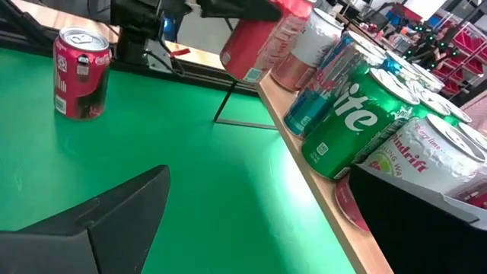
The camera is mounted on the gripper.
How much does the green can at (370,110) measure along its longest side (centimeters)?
11.8 cm
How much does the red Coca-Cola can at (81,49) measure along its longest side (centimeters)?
12.5 cm
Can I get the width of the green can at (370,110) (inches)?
2.3 in
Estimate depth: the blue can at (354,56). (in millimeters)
266 mm
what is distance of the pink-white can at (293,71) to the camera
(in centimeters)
39.5 cm
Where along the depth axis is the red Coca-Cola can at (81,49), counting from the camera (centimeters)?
29.7 cm
